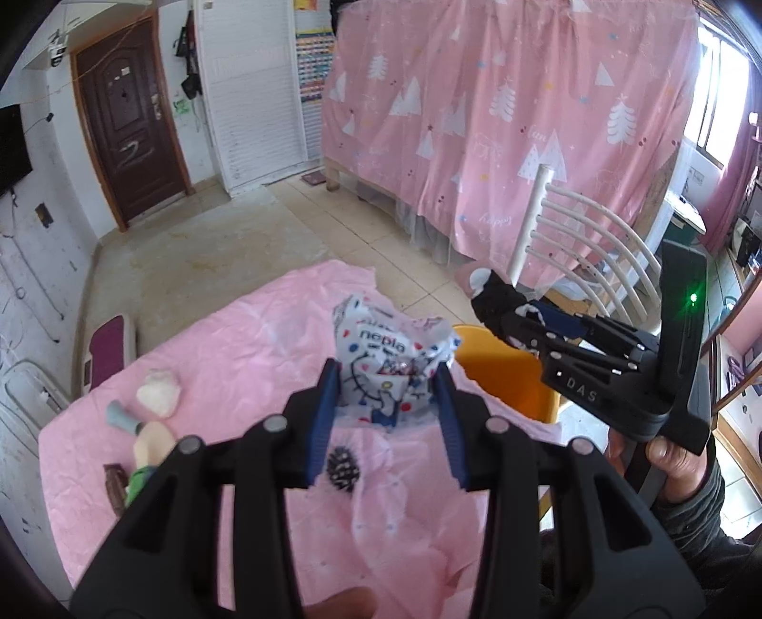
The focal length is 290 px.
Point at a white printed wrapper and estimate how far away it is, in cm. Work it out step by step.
Position in the image: (390, 355)
Endpoints: (386, 426), (397, 312)
Size in pixels = sqrt((397 - 386)**2 + (426 - 312)**2) = 115 px
Real size ~ 4.8 cm
Distance from the camera = focal length * real size / size in pixels = 290 * 4.8 / 115 = 12.1 cm
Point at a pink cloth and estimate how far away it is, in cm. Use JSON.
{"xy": [406, 534], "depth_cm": 15.6}
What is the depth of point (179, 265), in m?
1.566
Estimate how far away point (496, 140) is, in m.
1.016
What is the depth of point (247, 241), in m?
1.705
